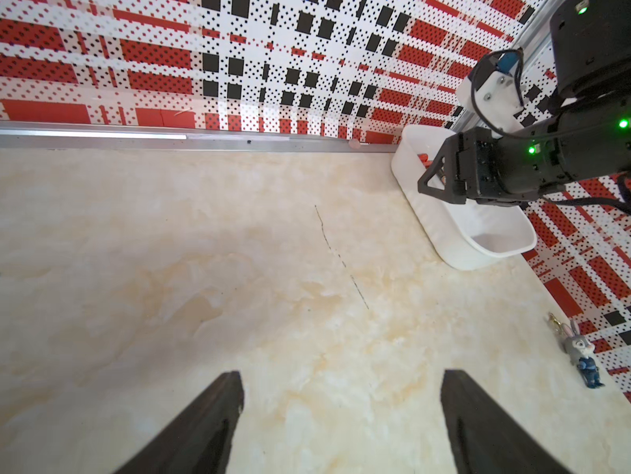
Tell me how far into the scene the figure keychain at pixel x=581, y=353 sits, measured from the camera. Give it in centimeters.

approx. 34.1 centimeters

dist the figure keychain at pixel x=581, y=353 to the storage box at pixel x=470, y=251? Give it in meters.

approx. 0.212 meters

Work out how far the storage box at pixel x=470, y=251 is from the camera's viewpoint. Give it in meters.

approx. 0.346 meters

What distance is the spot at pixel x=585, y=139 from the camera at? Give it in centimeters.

approx. 18.2 centimeters

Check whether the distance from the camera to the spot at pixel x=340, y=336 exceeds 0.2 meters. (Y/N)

Y

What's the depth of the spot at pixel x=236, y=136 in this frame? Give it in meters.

approx. 0.421 meters

